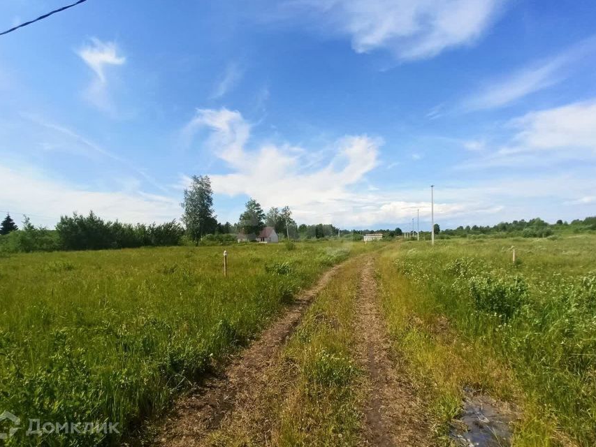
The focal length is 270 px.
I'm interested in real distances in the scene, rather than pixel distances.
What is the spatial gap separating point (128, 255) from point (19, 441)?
2546 cm

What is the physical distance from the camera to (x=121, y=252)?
3072 centimetres

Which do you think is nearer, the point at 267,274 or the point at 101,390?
the point at 101,390

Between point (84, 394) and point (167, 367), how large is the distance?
1.15 metres

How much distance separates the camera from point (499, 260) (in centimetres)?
1670

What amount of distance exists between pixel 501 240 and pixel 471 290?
5764cm

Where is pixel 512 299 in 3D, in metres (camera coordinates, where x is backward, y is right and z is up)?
(-6.16, 4.91, -1.76)

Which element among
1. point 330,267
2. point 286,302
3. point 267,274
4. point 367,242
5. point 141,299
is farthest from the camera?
point 367,242

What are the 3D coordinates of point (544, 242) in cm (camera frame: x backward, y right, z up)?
(-4139, 3794, -308)

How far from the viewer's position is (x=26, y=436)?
267 centimetres

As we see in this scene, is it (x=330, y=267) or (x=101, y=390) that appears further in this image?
(x=330, y=267)

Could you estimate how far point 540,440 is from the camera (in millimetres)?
2839

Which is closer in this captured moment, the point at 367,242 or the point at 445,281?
the point at 445,281

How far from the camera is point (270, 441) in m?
3.02

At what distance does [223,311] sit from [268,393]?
3302mm

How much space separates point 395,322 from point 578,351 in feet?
10.6

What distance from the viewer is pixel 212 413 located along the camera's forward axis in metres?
3.57

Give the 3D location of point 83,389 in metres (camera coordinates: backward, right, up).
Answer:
(-3.31, -2.61, -2.03)

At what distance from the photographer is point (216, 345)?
5.30 metres

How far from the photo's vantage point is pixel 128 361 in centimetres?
412

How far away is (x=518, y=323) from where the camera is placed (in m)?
5.38

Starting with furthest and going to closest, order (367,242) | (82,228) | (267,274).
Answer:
1. (367,242)
2. (82,228)
3. (267,274)

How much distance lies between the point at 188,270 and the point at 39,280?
18.3 feet
